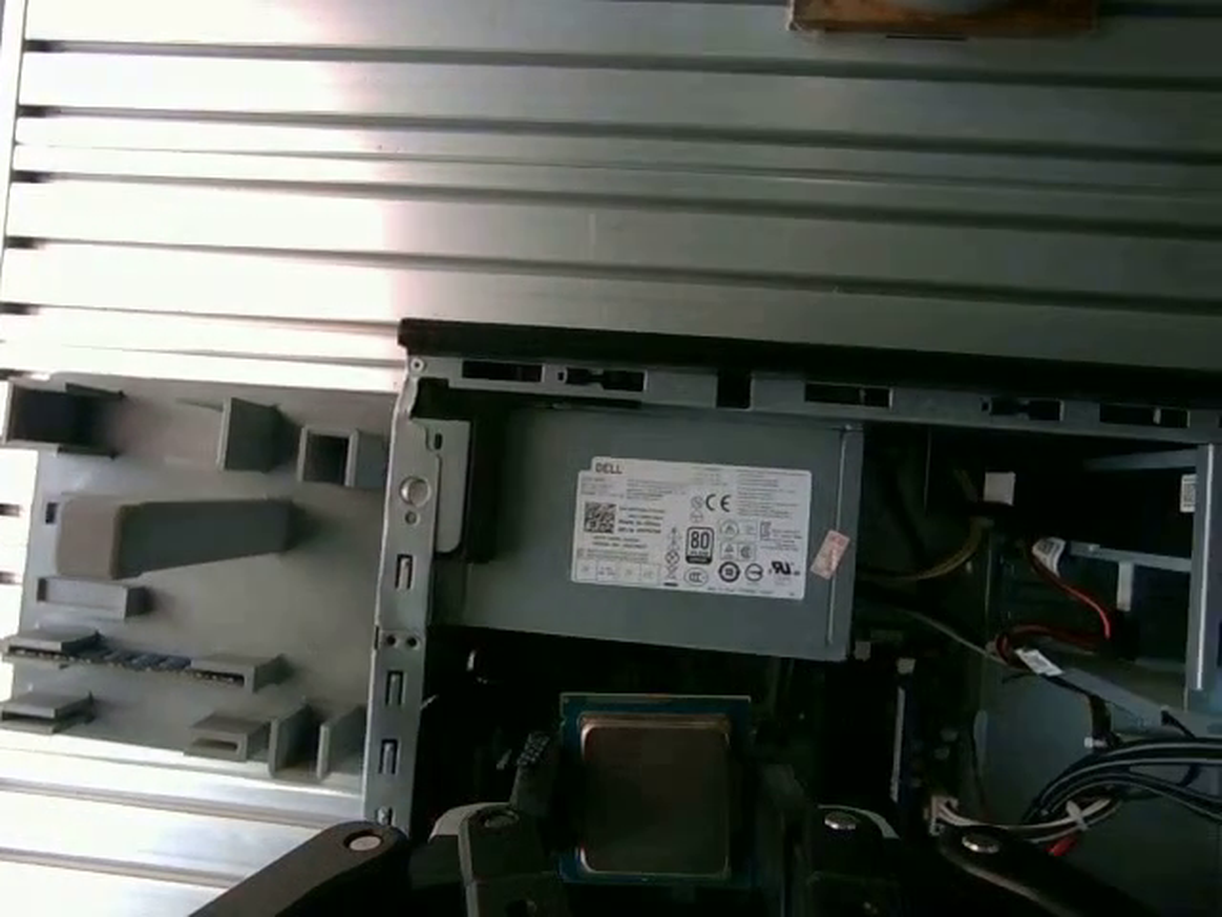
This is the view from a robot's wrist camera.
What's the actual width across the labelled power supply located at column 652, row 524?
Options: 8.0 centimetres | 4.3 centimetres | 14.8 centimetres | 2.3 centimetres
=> 8.0 centimetres
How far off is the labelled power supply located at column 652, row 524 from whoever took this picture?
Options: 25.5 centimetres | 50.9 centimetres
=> 25.5 centimetres
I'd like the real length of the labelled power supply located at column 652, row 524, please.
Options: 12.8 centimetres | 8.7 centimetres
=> 12.8 centimetres
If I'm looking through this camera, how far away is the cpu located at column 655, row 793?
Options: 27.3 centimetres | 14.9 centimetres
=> 14.9 centimetres
